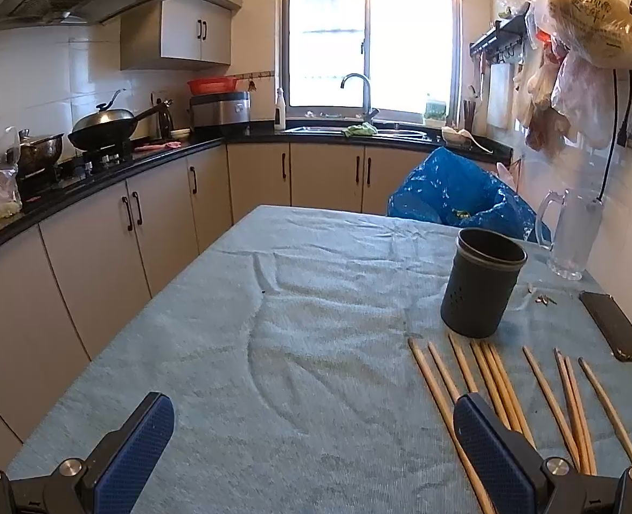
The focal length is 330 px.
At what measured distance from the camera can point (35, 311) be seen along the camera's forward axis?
66.5 cm

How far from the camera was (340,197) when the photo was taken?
1.639 meters

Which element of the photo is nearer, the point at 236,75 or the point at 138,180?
the point at 138,180

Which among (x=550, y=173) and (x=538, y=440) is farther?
(x=550, y=173)

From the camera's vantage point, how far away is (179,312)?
35.9cm

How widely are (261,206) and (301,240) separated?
0.194 m

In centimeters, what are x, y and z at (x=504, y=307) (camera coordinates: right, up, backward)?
(20.6, -5.0, -31.7)

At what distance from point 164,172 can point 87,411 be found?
3.833 ft

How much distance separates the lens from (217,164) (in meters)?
1.609

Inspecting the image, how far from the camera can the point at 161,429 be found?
3.58 inches

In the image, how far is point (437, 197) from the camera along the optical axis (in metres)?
0.865

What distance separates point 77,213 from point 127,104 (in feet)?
3.479

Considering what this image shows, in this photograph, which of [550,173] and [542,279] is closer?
[542,279]

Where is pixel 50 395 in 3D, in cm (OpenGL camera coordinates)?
(-80.6, -38.3, -69.5)

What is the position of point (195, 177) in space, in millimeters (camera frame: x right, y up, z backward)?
(-548, 376, -1432)

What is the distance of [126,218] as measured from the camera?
3.372 ft

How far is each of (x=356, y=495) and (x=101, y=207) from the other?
1073 mm

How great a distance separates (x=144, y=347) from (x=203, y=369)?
0.078 metres

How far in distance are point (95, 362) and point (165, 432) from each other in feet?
0.840

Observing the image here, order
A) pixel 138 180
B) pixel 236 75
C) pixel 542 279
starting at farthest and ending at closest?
pixel 236 75, pixel 138 180, pixel 542 279

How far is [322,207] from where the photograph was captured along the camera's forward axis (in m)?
1.686

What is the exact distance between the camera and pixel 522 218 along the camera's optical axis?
2.441 ft

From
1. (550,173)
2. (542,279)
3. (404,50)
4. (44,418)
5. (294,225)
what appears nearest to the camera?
(44,418)
